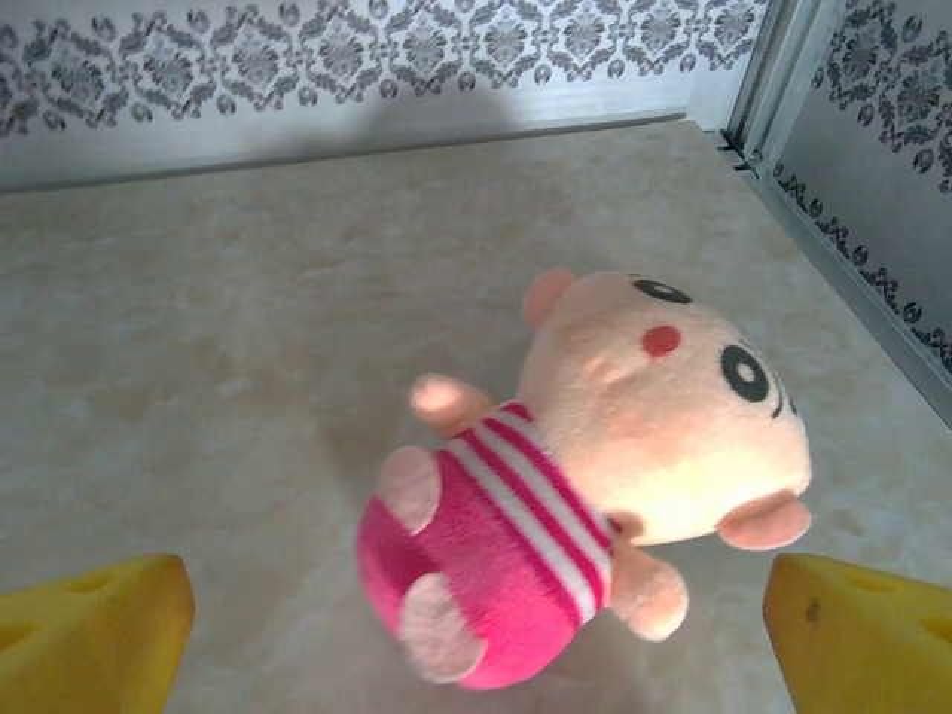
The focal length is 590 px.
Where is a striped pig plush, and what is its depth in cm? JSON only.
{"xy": [649, 430], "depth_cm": 19.8}
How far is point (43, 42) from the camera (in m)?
0.377
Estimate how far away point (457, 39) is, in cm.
42.3
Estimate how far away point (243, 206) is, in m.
0.416
